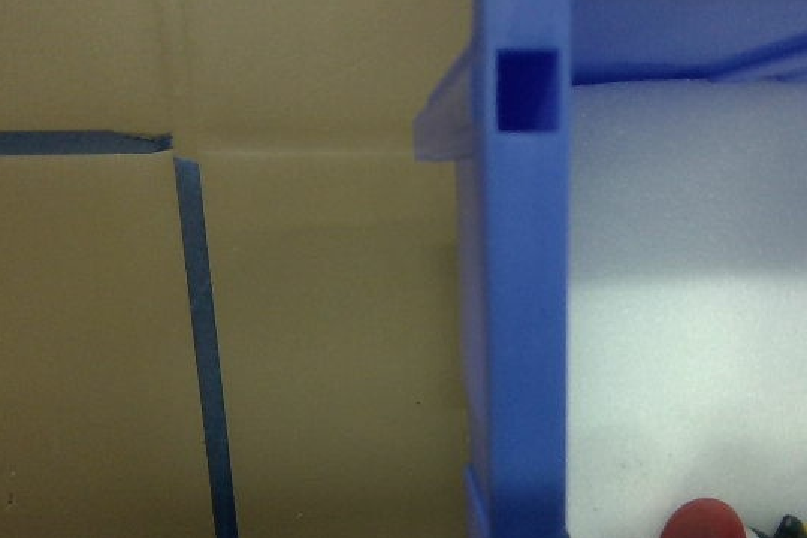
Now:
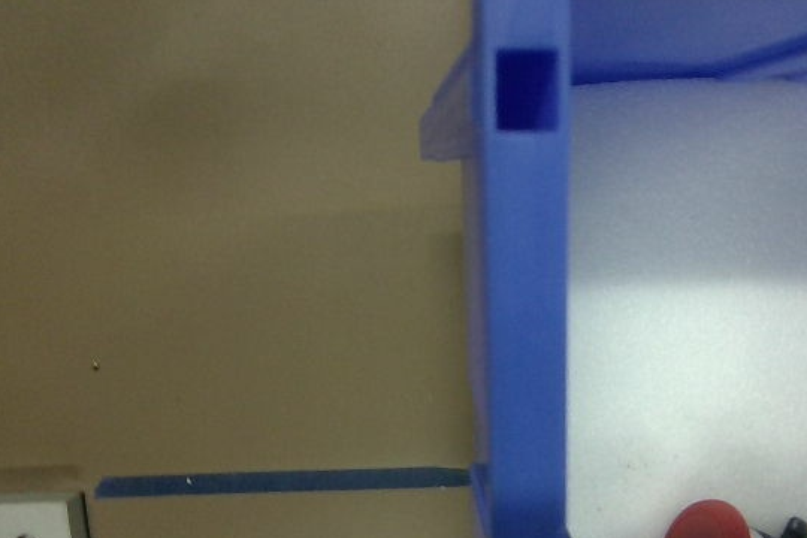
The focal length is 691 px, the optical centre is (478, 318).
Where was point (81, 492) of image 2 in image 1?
out of view
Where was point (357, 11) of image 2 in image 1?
out of view
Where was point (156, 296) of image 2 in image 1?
out of view
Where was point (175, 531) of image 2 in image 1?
out of view
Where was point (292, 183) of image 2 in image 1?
out of view
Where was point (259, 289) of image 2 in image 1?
out of view
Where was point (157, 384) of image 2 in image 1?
out of view
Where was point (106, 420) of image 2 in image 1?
out of view
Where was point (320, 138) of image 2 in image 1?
out of view
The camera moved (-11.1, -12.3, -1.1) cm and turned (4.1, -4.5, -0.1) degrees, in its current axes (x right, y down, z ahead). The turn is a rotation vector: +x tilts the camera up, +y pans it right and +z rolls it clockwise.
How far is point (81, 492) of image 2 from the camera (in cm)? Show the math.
Match in image 1: out of view, so can't triangulate
Depth: about 31.4 cm
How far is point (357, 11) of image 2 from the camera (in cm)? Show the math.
Match in image 1: out of view, so can't triangulate
Depth: about 28.7 cm
